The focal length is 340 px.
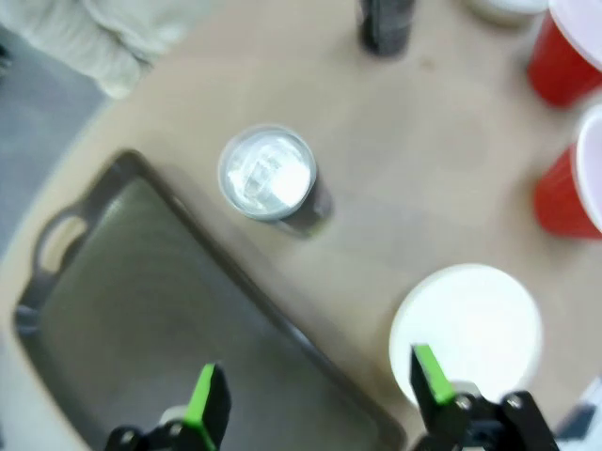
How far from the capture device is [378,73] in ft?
0.966

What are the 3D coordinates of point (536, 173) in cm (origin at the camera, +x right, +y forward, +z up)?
(23.9, 27.3, 5.9)

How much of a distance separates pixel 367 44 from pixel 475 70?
0.119 meters

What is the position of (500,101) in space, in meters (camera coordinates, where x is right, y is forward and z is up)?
(0.210, 0.284, 0.133)

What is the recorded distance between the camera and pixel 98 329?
10.87 inches

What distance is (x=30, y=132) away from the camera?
1176 mm

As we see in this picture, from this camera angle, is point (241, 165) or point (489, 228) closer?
point (241, 165)

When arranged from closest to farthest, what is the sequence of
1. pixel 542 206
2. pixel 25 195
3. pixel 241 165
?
pixel 241 165
pixel 542 206
pixel 25 195

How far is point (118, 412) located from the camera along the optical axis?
0.264m

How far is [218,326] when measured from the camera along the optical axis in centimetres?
27.2

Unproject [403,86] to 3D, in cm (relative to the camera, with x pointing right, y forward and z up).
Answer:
(10.4, 29.1, 13.8)

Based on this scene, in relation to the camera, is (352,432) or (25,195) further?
(25,195)

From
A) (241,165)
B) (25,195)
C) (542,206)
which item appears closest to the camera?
(241,165)

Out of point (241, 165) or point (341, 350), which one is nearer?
point (241, 165)

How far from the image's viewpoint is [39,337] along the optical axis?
28.1 cm

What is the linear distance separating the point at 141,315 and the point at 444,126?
32.4 centimetres

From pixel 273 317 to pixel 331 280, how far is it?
56mm

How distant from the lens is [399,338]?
0.245m

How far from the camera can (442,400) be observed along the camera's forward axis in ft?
0.288

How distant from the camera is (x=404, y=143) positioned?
11.21 inches

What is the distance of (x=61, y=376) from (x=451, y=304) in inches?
14.79

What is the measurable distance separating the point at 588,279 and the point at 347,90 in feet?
1.039

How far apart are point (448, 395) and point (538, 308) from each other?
254 millimetres
